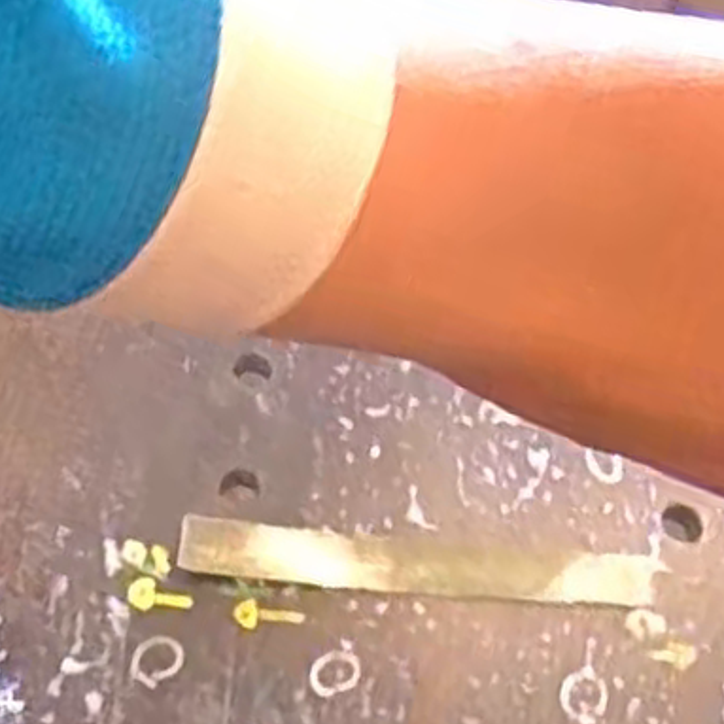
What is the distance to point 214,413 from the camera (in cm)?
77.5

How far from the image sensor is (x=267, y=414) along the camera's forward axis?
776 mm

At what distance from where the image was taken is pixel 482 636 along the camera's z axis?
0.720 m

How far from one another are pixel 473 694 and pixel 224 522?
0.171 meters

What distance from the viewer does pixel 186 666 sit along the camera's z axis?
688 mm

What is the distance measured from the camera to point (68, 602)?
2.313ft

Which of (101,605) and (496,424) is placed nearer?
(101,605)

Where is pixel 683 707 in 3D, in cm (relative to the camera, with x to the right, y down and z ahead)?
(18.0, 19.2, 70.9)

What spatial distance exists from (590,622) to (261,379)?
0.249 metres

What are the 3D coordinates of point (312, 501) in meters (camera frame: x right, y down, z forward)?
(-0.030, 0.084, 0.753)

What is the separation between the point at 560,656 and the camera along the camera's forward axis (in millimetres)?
721

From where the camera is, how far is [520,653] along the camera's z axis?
0.719 m

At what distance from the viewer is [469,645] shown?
0.716m

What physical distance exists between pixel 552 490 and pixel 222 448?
0.207m

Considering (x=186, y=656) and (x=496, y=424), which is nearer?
(x=186, y=656)

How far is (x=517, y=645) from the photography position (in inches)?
28.40

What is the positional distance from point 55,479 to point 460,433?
0.249 meters

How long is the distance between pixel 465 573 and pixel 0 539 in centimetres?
27.3

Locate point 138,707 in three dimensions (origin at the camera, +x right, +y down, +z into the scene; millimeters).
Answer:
(-121, 185, 676)

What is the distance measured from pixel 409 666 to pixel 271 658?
7.8 centimetres
